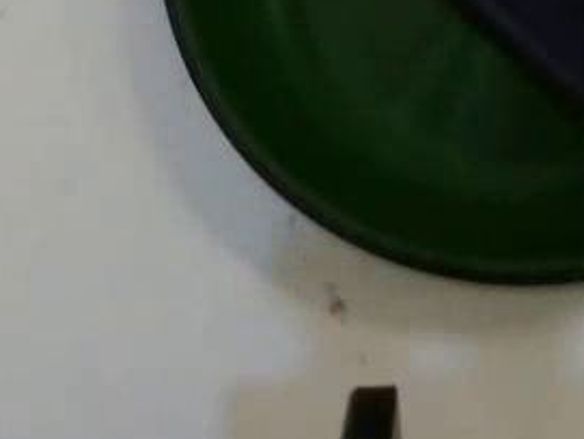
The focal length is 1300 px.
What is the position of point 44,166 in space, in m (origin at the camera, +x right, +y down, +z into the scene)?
(-0.080, -0.017, 0.437)

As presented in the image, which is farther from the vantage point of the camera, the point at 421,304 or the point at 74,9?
the point at 74,9

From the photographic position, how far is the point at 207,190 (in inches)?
16.51

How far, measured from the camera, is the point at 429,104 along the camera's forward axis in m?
0.40

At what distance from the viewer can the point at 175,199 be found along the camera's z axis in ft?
1.39

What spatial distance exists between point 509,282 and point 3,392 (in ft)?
0.56

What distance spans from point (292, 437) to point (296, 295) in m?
0.04

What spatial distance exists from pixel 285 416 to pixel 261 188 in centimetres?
7.2

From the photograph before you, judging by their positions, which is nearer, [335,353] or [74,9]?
[335,353]

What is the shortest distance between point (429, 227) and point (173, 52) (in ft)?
0.36

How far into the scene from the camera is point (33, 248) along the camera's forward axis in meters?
0.43

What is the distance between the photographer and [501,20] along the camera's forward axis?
36.5cm

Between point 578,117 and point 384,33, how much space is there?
6.9 cm

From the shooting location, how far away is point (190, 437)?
411mm

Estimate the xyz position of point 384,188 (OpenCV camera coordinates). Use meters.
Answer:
(0.027, -0.009, 0.389)

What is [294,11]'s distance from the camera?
1.351 feet

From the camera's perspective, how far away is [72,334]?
1.401 ft

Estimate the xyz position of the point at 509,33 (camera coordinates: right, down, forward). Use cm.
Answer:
(6.1, -5.3, 36.5)

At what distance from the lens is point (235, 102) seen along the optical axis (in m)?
0.39

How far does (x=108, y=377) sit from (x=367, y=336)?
8.4 cm
